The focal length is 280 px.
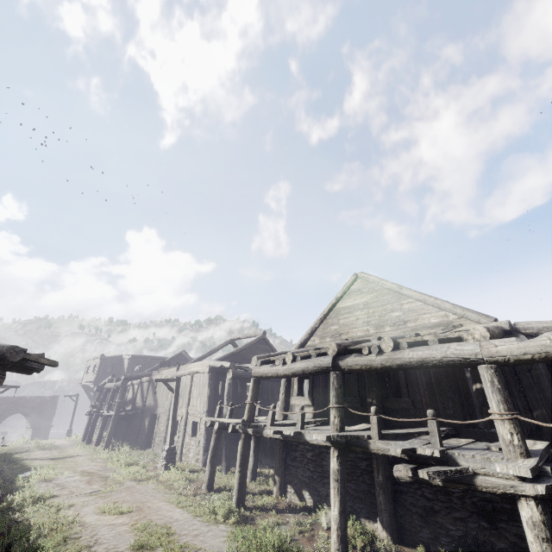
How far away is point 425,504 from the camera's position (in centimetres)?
795

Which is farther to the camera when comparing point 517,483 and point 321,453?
point 321,453

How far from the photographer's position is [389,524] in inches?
317

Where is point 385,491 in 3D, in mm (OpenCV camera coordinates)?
(3326, 6560, 8414)

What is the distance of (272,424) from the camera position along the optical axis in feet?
33.7

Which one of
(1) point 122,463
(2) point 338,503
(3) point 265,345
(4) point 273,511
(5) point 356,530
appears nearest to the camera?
(2) point 338,503

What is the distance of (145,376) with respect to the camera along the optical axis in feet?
79.4

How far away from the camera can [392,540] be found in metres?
7.94

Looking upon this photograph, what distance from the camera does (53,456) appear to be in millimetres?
18297

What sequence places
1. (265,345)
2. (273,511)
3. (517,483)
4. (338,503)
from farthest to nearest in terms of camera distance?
(265,345) > (273,511) > (338,503) > (517,483)

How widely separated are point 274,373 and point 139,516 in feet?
21.2

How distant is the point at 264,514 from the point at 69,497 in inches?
313

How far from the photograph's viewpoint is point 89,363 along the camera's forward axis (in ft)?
112

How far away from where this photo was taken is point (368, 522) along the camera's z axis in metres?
8.73

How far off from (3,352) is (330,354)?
8.33 meters

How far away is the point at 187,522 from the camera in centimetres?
873

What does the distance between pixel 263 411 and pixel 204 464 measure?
5.41 metres

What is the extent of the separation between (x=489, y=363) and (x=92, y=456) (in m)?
22.8

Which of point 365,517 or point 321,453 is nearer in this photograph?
point 365,517

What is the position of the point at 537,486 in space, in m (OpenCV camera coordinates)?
(4.32, 3.46, 4.55)

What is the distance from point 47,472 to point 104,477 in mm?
2781

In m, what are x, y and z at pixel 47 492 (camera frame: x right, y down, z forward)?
(-9.63, 9.12, 11.65)
